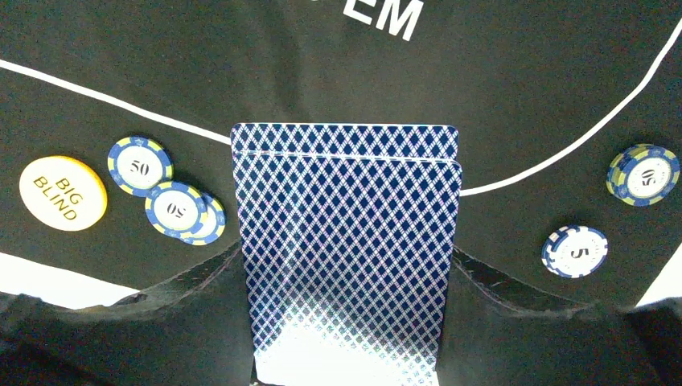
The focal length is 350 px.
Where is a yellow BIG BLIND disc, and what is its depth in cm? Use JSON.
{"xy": [63, 192], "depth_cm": 22.0}
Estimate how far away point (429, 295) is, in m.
0.103
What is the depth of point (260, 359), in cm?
11.7
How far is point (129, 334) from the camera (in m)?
0.053
